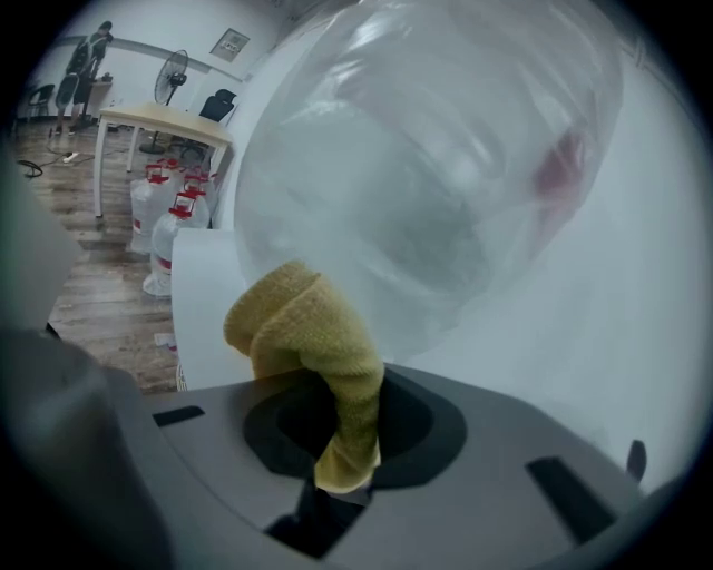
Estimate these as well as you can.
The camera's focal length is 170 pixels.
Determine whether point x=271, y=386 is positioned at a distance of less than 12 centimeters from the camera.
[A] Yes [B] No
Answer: A
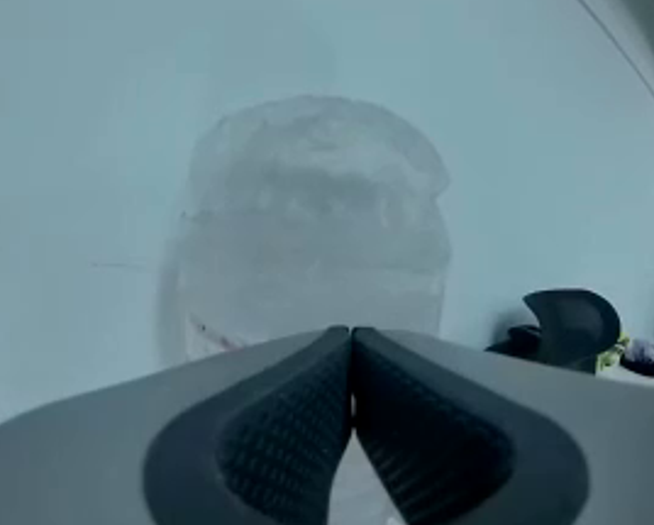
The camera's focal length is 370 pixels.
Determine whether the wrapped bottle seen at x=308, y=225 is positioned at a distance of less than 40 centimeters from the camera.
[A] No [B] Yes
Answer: B
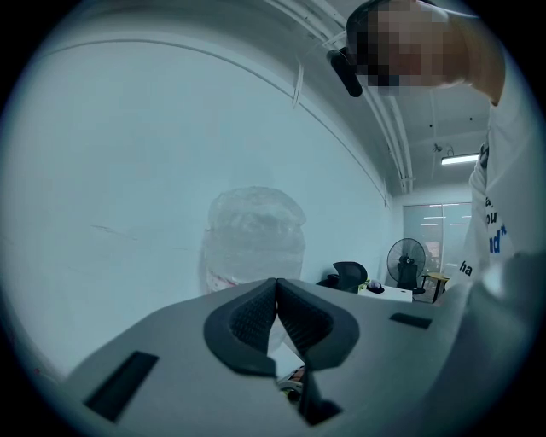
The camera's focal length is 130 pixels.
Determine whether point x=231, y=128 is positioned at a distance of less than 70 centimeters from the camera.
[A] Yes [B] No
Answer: A
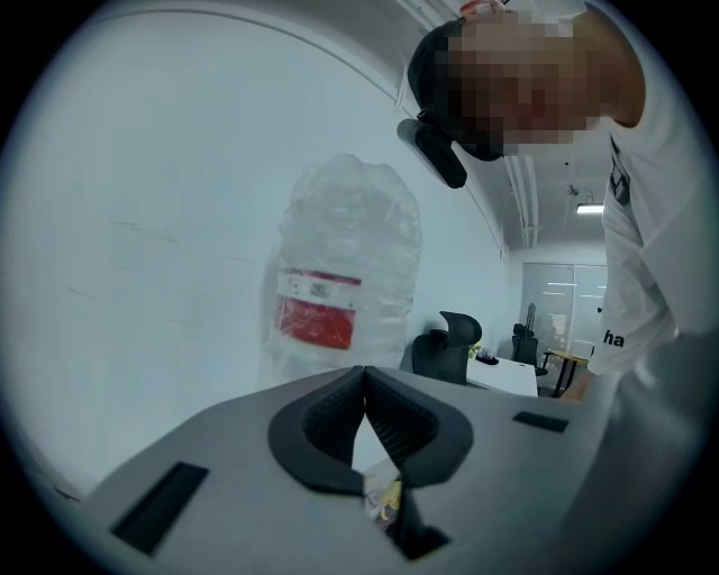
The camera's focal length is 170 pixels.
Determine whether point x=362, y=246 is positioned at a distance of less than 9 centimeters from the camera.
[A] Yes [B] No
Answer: B
